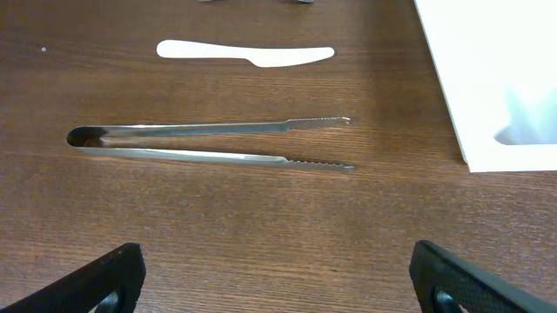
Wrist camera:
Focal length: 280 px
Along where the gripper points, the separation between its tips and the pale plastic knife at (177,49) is 23.4 cm.
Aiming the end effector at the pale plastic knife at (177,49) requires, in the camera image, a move up.
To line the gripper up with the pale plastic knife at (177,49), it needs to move 10.4 cm to the left.
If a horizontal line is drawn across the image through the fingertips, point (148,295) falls below it.
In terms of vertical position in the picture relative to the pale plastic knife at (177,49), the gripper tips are further down.
